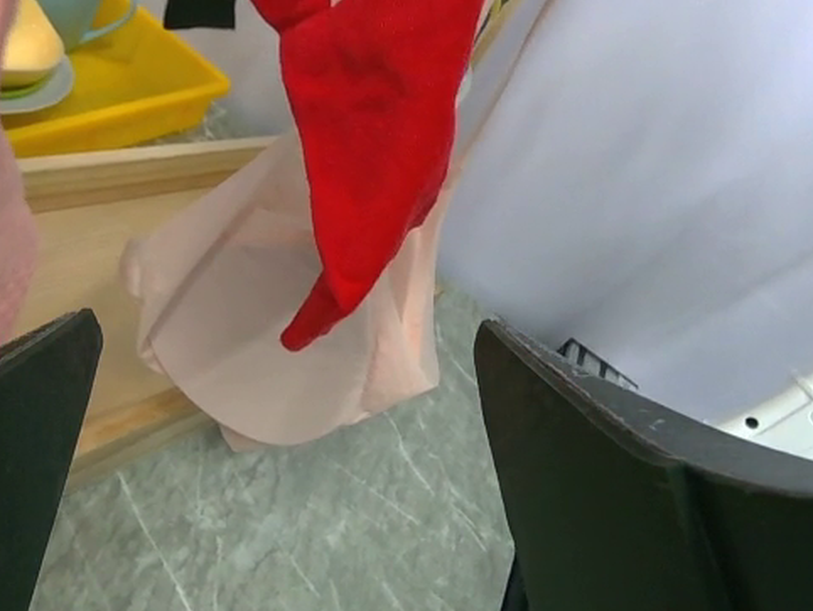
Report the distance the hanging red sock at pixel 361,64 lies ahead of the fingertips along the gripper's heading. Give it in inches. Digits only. 2.6
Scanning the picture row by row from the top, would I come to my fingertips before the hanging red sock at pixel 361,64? no
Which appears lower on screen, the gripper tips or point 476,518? point 476,518
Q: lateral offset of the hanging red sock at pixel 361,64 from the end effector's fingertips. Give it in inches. right: 0.7
